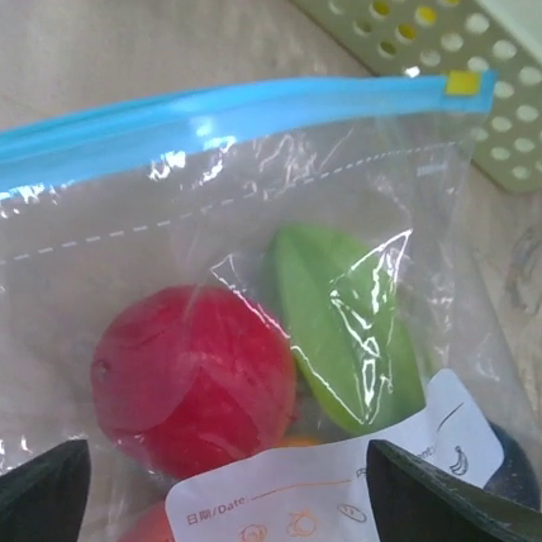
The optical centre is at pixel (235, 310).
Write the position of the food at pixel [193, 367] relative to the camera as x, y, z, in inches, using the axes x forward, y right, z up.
7.0, -0.5, -0.7

